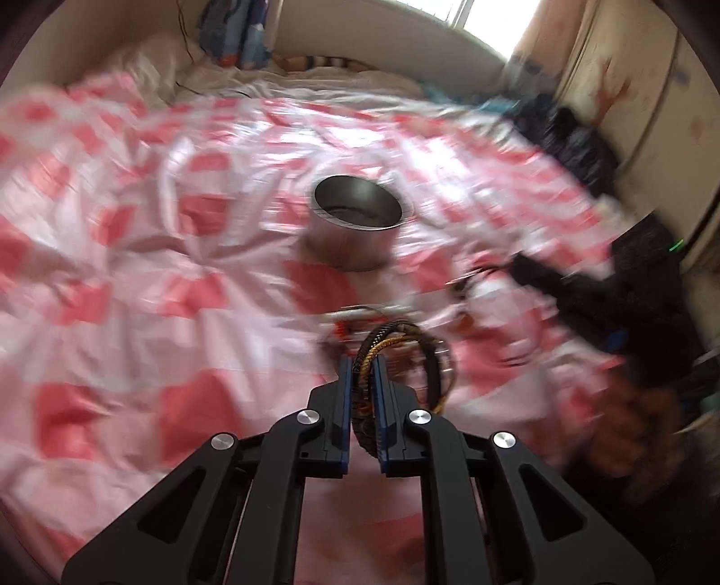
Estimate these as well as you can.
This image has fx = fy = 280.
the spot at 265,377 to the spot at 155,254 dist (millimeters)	167
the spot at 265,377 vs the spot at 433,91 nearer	spot at 265,377
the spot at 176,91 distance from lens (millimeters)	477
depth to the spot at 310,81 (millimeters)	689
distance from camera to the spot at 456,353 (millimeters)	219
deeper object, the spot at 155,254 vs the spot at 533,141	spot at 533,141
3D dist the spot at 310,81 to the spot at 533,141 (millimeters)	922
